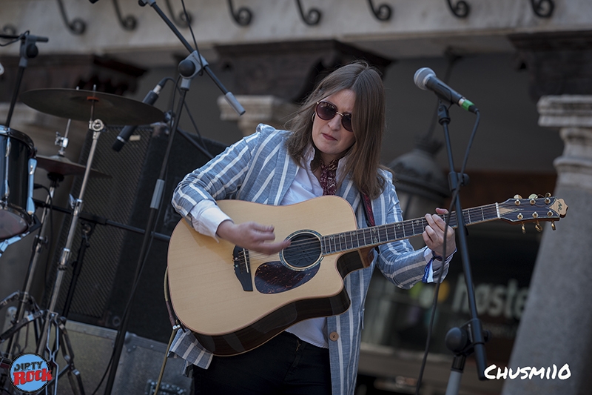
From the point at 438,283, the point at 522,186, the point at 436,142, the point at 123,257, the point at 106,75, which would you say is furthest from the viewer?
the point at 522,186

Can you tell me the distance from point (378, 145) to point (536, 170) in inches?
413

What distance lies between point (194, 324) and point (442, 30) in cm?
529

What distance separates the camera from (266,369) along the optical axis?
13.3 feet

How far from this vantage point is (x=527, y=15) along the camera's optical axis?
8.27 metres

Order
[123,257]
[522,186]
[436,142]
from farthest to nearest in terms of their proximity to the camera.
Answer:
[522,186] > [436,142] > [123,257]

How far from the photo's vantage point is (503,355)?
14.8m

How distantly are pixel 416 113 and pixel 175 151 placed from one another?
7.24 meters

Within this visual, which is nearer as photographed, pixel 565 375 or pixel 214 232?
pixel 214 232

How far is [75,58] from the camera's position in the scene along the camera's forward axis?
1233 centimetres

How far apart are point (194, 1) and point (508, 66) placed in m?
2.79

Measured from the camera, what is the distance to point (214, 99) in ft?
50.6

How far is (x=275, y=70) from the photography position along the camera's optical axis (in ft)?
34.0

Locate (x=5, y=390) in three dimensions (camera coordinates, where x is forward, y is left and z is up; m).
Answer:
(5.41, 1.19, -0.79)

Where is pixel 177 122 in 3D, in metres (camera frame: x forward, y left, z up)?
(4.98, 0.45, 0.28)

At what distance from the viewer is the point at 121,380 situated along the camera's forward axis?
19.5 ft

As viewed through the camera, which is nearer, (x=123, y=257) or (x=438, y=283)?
(x=438, y=283)

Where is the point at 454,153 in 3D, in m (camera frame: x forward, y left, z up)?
(15.38, -1.85, 0.51)

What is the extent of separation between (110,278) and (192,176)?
2.20 meters

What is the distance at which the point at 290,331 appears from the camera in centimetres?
413

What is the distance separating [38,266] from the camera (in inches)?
404

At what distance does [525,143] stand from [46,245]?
26.4ft
